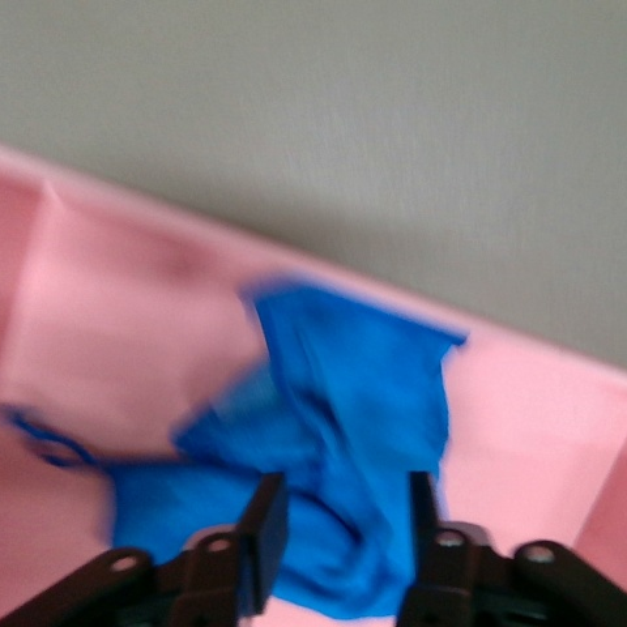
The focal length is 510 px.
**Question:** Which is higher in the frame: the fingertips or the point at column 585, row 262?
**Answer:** The point at column 585, row 262.

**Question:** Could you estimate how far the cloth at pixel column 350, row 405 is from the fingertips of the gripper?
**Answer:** Roughly 4.2 cm.

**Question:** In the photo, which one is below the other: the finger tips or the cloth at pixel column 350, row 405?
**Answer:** The finger tips.

